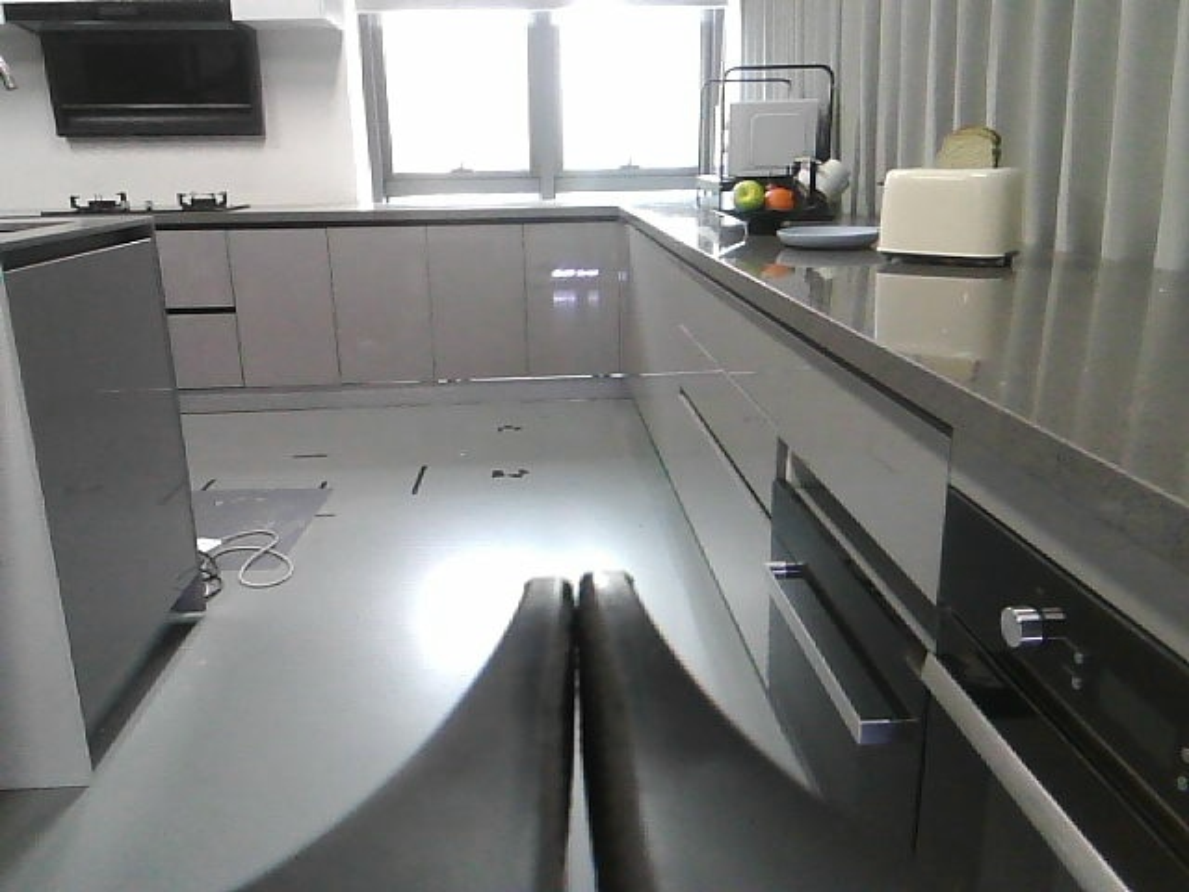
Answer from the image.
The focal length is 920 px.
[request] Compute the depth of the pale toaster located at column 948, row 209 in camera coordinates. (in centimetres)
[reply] Approximately 153.3 cm.
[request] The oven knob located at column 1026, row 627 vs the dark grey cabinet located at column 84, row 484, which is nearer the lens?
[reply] Pretty sure it's the oven knob.
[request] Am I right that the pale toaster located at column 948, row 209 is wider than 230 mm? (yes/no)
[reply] no
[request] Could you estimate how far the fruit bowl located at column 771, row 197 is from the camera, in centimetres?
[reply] Somewhere near 224.1 cm.
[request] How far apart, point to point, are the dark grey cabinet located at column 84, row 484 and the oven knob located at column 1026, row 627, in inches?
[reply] About 58.0 in apart.
